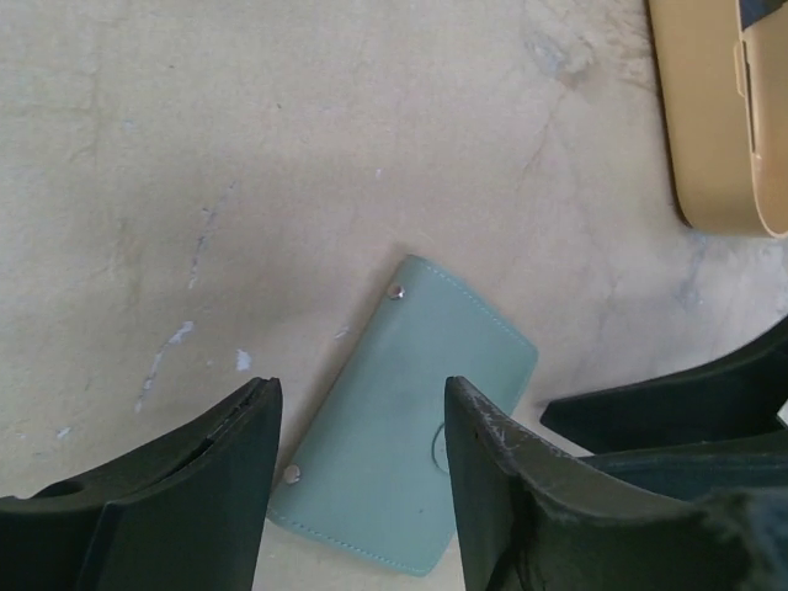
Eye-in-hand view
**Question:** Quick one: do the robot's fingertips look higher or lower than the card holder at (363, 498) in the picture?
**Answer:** higher

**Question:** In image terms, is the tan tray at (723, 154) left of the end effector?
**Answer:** no

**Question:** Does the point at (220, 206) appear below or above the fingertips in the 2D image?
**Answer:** above

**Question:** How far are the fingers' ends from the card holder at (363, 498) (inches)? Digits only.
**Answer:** 2.3

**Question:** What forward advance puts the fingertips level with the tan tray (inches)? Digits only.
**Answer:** 5.8

